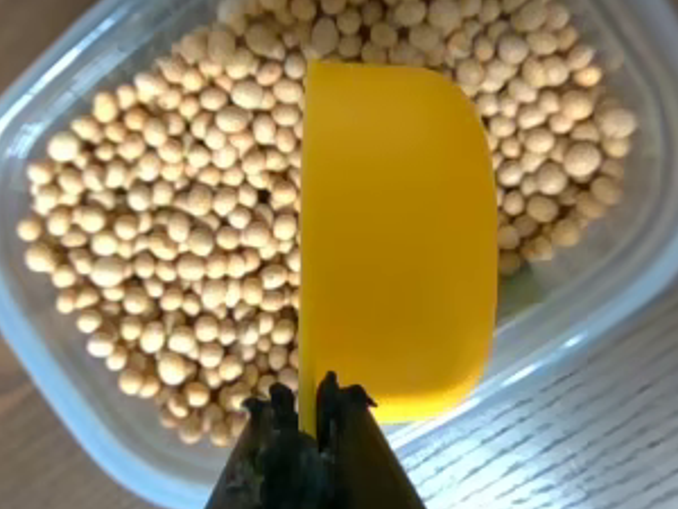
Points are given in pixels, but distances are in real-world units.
<question>How long would a straight line from the spot at column 437, row 35 to the spot at column 154, row 188 be?</question>
<answer>80 mm.</answer>
<question>Report the depth value at the spot at column 32, row 265.</question>
<answer>176 mm.</answer>
<question>Tell me how far it is between the spot at column 342, row 193 and the spot at column 145, row 204.</question>
<answer>93 mm.</answer>
<question>In this picture, how far from the camera is the spot at column 342, row 193?</question>
<answer>103 mm.</answer>
<question>Which one is less deep in the scene, the spot at column 663, row 410 or the spot at column 145, row 204?</question>
<answer>The spot at column 145, row 204.</answer>
<question>Report the depth value at the spot at column 105, row 351.</question>
<answer>181 mm.</answer>
<question>Give an estimate of the distance between the spot at column 32, row 265 and the spot at column 105, row 351.</question>
<answer>28 mm.</answer>
